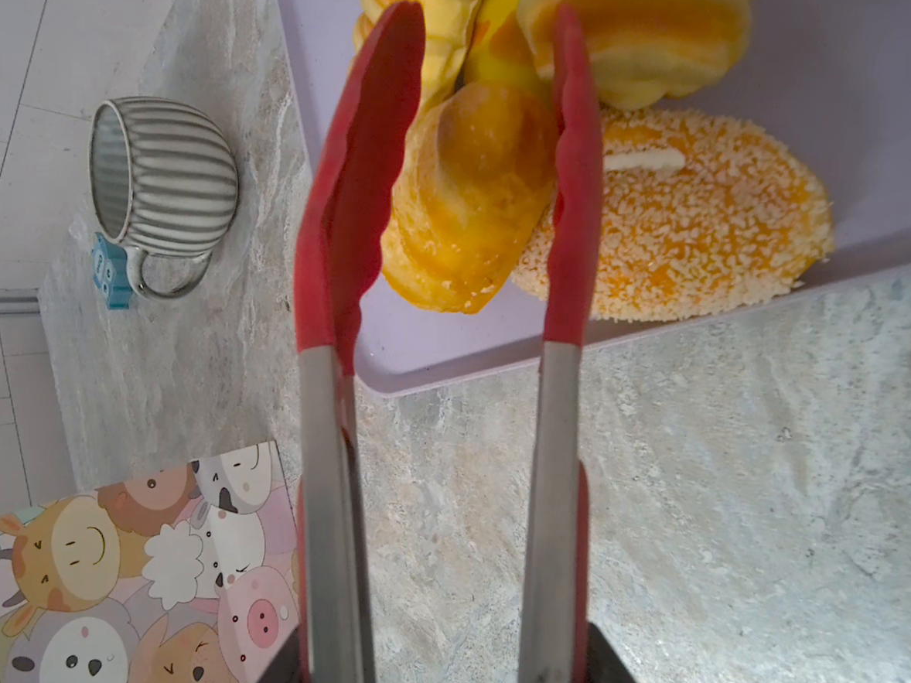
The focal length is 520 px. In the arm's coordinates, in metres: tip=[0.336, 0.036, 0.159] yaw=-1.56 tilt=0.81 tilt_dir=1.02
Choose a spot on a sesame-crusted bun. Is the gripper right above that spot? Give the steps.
Sesame-crusted bun: at (707, 225)
Spot straight below the gripper: (682, 472)
Offset right in the image ≈ 0.020 m
Offset up in the image ≈ 0.081 m
Image right, in the arm's axes = (cos(yaw), sin(yaw)) = (cos(-1.56), sin(-1.56)) = (0.011, -1.000)
Image up, in the arm's axes = (-sin(yaw), cos(yaw)) = (1.000, 0.011)
Move = offset right × image right + offset up × image up = 0.020 × (0.011, -1.000) + 0.081 × (1.000, 0.011) = (0.081, -0.019) m
New position = tip + move = (0.336, 0.036) + (0.081, -0.019) = (0.417, 0.017) m
Length of the move = √(0.081² + (-0.019)²) = 0.083 m
Lined up (within 0.02 m)? 0.083 ≥ 0.02, so no
